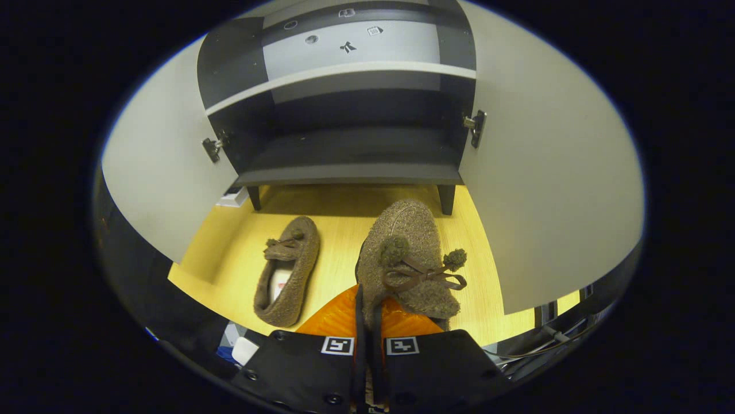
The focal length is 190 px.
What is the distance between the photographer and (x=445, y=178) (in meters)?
0.28

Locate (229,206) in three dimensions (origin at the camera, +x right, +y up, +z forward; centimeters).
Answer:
(-40.8, 1.6, 42.7)

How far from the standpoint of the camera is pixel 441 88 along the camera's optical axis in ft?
1.11

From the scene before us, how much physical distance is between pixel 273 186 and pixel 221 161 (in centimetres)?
21.5

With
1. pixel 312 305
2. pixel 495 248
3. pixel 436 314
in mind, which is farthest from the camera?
pixel 312 305

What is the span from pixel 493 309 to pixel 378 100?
0.61 metres

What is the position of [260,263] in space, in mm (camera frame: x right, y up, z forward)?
(-214, -118, 307)

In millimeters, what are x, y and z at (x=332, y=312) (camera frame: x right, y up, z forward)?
(-23, -72, 99)

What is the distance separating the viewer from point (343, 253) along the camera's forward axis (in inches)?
12.83

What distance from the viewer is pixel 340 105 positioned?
1.446ft

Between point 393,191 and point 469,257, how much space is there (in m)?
0.24

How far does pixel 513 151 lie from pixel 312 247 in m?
0.32

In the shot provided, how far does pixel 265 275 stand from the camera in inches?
9.37

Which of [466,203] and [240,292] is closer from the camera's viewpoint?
[240,292]

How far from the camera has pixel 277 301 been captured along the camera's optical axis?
0.20 metres

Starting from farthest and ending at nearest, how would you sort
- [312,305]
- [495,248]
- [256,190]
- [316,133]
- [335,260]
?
[316,133]
[256,190]
[335,260]
[312,305]
[495,248]

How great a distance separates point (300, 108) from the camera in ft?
1.47

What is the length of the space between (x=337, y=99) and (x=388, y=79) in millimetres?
160

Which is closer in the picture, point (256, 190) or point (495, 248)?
point (495, 248)

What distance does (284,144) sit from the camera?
1.397 feet

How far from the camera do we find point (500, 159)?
0.506 ft

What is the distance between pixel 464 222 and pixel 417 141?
0.23 meters

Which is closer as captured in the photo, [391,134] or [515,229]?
[515,229]
